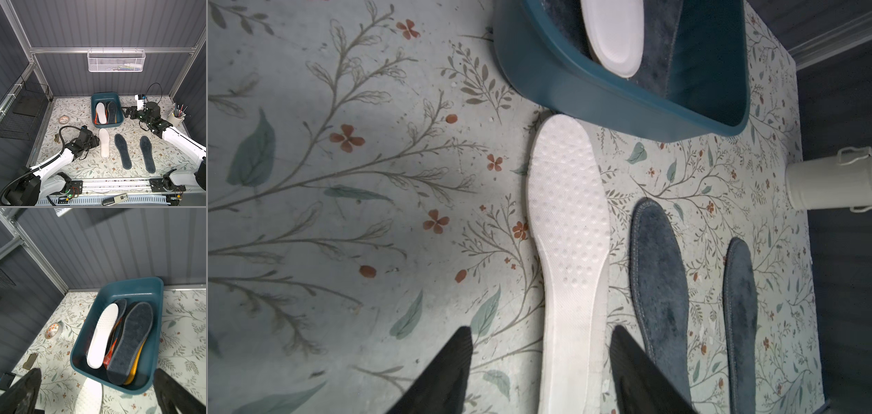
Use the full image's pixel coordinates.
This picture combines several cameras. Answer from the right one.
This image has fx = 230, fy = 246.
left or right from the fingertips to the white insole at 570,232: Right
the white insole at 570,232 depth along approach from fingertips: 3.7 inches
